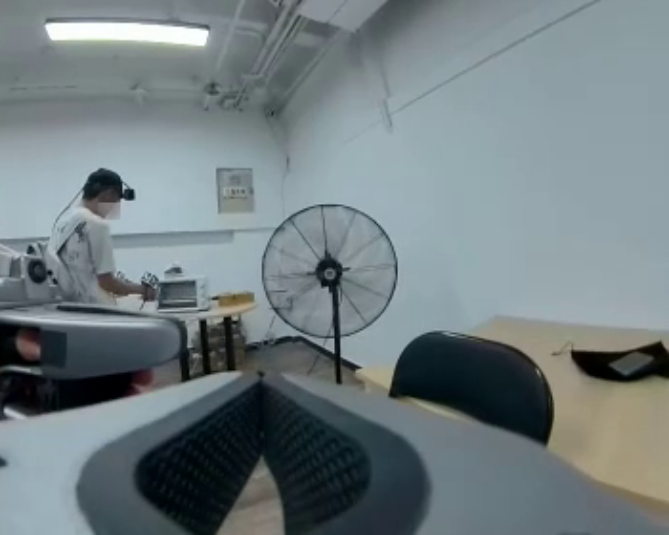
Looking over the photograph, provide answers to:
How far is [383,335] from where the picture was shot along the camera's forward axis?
98.72 inches

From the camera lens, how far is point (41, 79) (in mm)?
1634

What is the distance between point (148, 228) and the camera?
277.5 cm

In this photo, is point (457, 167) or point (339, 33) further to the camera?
point (339, 33)

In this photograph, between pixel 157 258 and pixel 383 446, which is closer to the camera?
pixel 383 446

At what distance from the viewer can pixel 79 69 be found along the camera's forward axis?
1846 mm

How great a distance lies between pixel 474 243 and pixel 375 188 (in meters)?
0.983

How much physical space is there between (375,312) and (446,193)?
894 millimetres

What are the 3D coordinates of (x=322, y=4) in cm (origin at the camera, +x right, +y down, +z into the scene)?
(1.5, -187.8, 162.5)

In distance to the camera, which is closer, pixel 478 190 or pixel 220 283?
pixel 478 190

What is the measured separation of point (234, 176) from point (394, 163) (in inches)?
82.26

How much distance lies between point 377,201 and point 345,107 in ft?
3.290

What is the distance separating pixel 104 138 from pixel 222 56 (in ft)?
5.580

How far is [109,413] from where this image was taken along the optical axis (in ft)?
0.213

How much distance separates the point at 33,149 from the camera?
1916mm

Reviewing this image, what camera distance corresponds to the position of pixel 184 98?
287.1cm

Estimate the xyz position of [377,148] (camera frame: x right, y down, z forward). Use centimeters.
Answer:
(38.5, -98.2, 232.7)

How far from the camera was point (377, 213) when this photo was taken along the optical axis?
2.438 m

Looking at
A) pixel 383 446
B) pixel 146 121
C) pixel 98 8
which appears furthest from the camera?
pixel 146 121

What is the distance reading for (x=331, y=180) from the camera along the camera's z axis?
292.0 centimetres

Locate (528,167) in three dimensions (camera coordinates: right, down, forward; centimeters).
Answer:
(104.8, -49.5, 141.4)

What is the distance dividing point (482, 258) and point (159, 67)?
352.5 cm

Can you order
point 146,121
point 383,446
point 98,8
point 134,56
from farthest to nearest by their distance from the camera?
point 146,121, point 134,56, point 98,8, point 383,446
